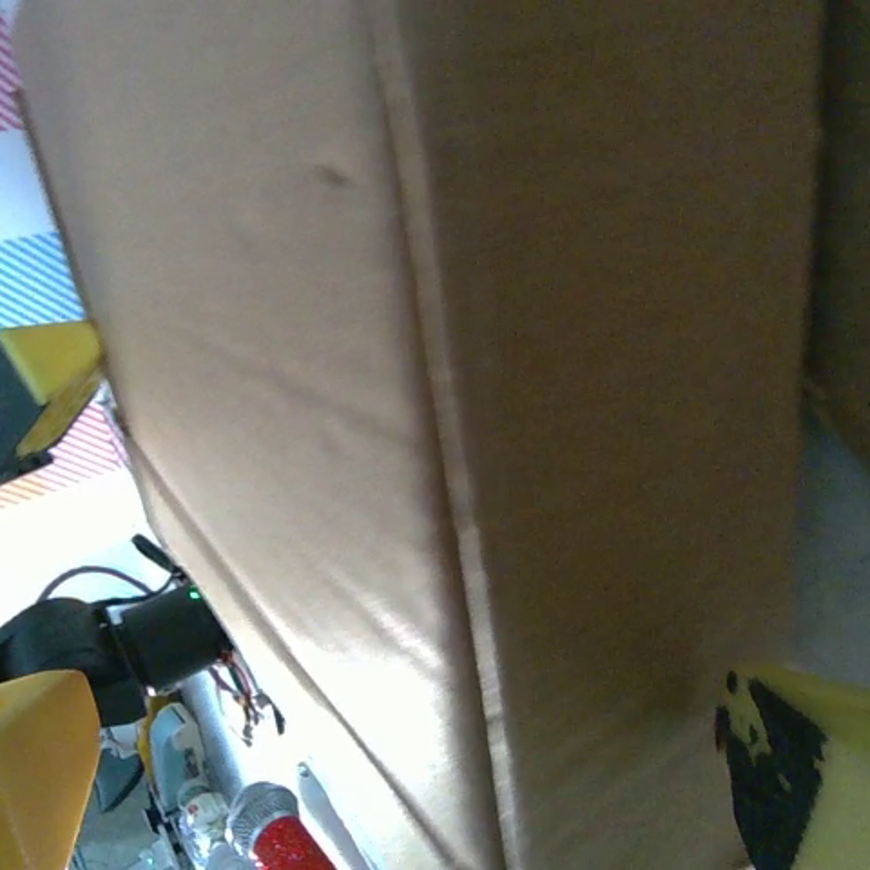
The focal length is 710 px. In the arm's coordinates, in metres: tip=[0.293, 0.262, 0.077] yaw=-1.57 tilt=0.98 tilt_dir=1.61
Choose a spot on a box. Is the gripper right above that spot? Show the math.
Box: pixel (443, 276)
Going straight down, the gripper lands at: (436, 688)
Error right in the picture ≈ 0.000 m
Error up in the picture ≈ 0.056 m
Picture right, in the arm's axes = (cos(yaw), sin(yaw)) = (cos(-1.57), sin(-1.57)) = (0.001, -1.000)
Picture up, in the arm's axes = (-sin(yaw), cos(yaw)) = (1.000, 0.001)
Move = error right * picture right + error up * picture up = 0.000 * (0.001, -1.000) + 0.056 * (1.000, 0.001) = (0.056, 0.000) m
Goal = tip + move = (0.293, 0.262) + (0.056, 0.000) = (0.349, 0.262) m
Length of the move = sqrt(0.056^2 + 0.000^2) = 0.056 m
Lined up (within 0.02 m)? 0.056 >= 0.02, so no
